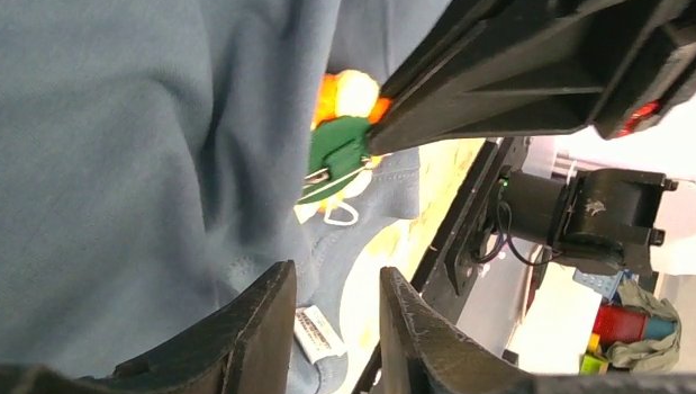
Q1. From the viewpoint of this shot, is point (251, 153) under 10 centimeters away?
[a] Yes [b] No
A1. [b]

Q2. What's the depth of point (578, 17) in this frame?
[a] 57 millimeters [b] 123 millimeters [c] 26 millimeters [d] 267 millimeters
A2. [b]

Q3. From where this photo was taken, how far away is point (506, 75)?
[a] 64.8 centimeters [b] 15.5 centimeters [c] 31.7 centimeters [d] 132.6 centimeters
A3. [b]

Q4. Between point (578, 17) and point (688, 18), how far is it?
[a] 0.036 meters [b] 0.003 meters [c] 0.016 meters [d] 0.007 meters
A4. [a]

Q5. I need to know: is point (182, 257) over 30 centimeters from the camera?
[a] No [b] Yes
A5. [a]

